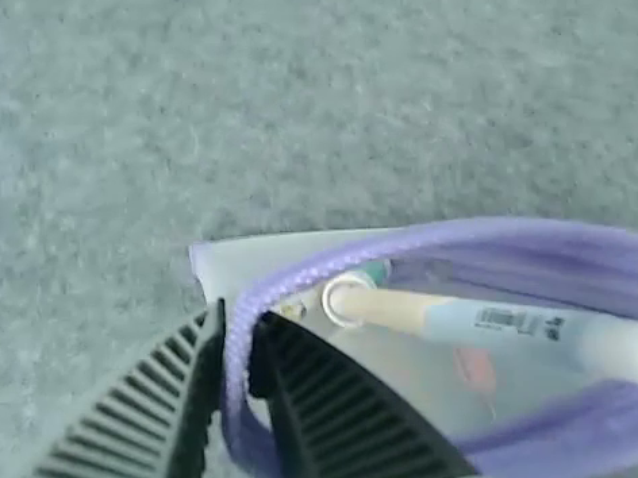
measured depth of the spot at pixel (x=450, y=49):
13.3 inches
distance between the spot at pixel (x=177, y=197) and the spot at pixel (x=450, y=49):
6.7 inches
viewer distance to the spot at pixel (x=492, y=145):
13.0 inches
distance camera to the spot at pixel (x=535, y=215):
12.7 inches
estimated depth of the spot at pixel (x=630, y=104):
13.5 inches
